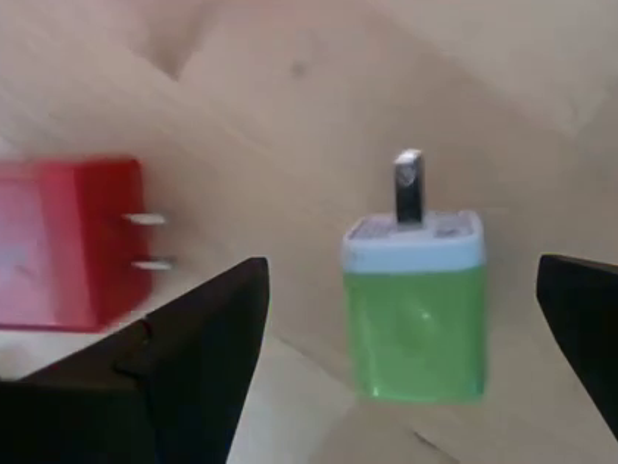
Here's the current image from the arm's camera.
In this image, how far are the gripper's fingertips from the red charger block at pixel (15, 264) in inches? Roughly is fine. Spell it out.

four inches

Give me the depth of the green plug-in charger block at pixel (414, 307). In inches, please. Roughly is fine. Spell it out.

four inches

